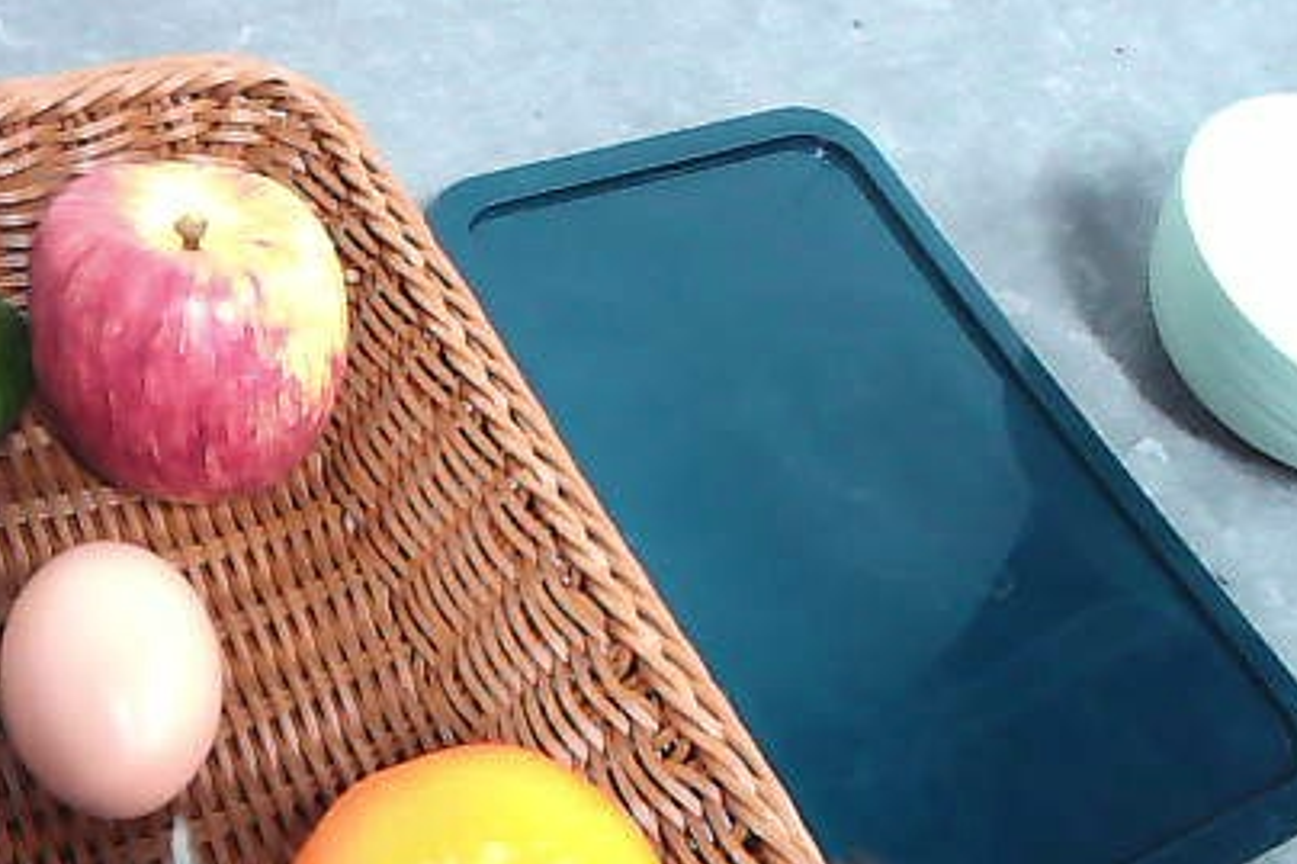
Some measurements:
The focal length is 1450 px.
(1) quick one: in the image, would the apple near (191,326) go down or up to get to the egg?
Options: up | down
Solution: down
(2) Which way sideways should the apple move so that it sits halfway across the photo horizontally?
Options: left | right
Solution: right
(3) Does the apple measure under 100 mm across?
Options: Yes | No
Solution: Yes
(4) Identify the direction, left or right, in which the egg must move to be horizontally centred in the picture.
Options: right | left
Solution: right
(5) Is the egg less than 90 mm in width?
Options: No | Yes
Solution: Yes
